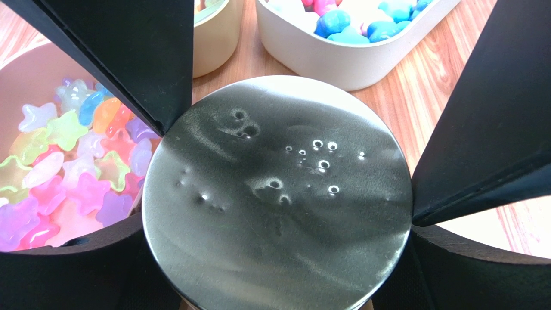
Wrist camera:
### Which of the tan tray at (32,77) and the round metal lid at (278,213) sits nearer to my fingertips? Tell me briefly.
I'd say the round metal lid.

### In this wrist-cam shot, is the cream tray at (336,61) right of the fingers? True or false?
True

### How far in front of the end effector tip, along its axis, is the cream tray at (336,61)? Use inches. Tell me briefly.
About 2.3 inches along the axis.

